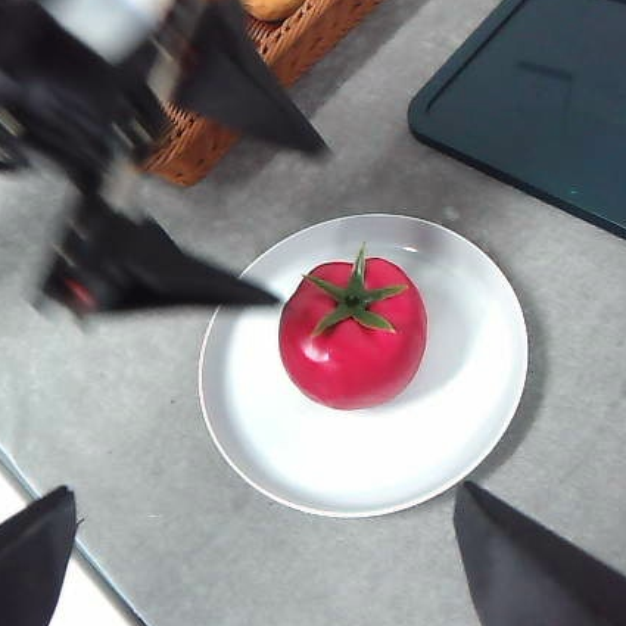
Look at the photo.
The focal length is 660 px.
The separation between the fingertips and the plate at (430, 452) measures 24.4cm.
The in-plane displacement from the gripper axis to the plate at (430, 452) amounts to 8.7cm right and 10.7cm down.
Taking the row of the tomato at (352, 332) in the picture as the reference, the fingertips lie below it.
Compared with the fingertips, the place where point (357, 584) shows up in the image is lower.
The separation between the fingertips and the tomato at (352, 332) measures 21.1cm.
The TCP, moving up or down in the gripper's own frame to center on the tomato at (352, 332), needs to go 4.0cm down.
